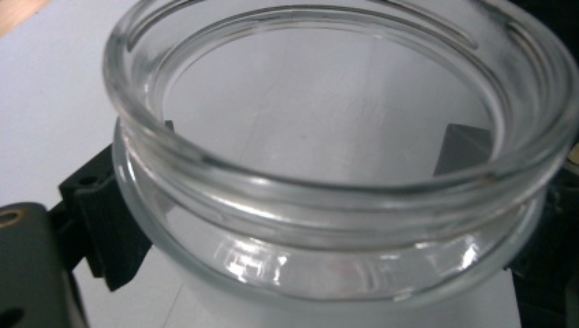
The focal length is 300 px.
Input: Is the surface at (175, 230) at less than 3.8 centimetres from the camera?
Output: Nope.
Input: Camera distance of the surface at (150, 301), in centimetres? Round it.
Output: Approximately 18 centimetres.
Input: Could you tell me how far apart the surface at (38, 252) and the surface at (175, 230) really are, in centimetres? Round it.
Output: I'd say 3 centimetres.
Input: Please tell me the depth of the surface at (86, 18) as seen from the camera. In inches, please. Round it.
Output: Roughly 14 inches from the viewpoint.
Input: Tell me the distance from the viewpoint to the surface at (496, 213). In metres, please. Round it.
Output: Roughly 0.07 metres.
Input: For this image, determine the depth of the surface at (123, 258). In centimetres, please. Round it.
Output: Roughly 8 centimetres from the viewpoint.
